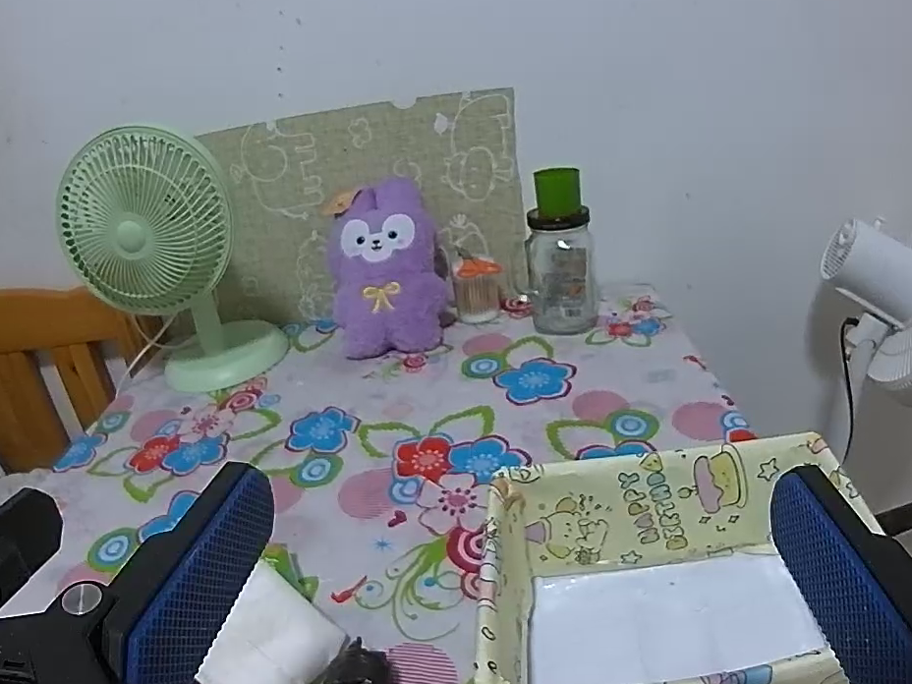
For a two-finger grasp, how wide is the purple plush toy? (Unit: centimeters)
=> 12.8 cm
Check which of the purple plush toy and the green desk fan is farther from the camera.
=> the purple plush toy
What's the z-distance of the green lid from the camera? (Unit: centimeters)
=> 65.7 cm
